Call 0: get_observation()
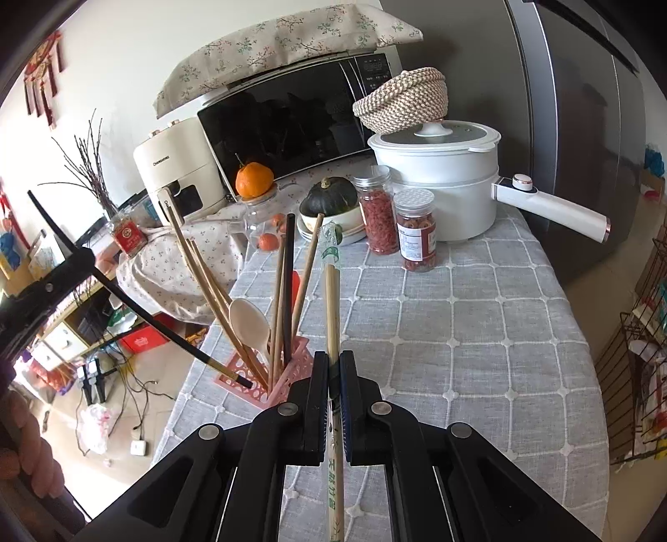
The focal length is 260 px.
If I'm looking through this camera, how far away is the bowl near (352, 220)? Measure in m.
The camera is 0.433 m from the bowl near (352, 220).
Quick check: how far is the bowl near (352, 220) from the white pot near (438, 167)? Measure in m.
approx 0.177 m
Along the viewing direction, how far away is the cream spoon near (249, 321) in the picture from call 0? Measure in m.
About 0.237 m from the camera.
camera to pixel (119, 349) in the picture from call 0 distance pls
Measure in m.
It's roughly 0.853 m from the lens.
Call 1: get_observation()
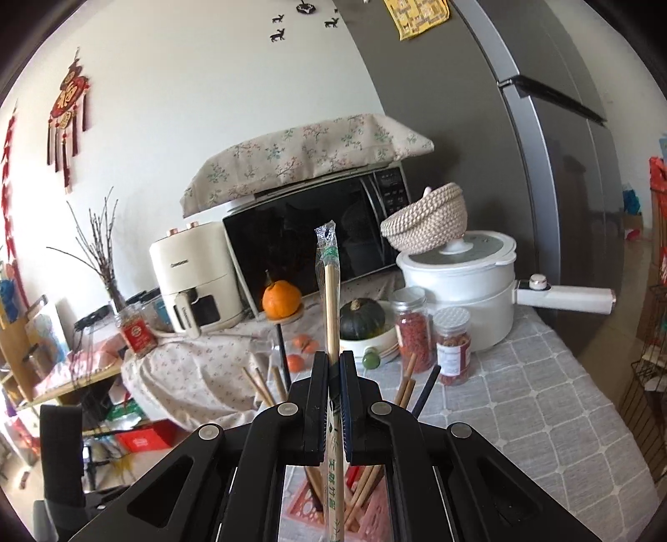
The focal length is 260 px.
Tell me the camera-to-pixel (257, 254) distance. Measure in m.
It's roughly 0.551 m from the lens.
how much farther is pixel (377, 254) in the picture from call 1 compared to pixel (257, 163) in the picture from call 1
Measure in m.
About 0.151 m.
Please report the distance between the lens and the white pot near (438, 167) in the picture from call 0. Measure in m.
The depth is 0.307 m.
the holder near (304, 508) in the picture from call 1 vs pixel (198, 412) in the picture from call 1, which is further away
Pixel (198, 412) in the picture from call 1 sits farther back.
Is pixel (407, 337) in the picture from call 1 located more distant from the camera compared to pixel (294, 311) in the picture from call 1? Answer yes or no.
No.
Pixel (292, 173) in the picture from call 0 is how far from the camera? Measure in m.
Somewhere near 0.552 m.
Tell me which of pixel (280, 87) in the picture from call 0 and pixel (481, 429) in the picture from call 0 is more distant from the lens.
It's pixel (280, 87) in the picture from call 0.
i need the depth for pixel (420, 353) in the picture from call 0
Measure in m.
About 0.292 m from the camera.
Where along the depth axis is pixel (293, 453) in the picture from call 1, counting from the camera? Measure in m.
I'd say 0.065 m.
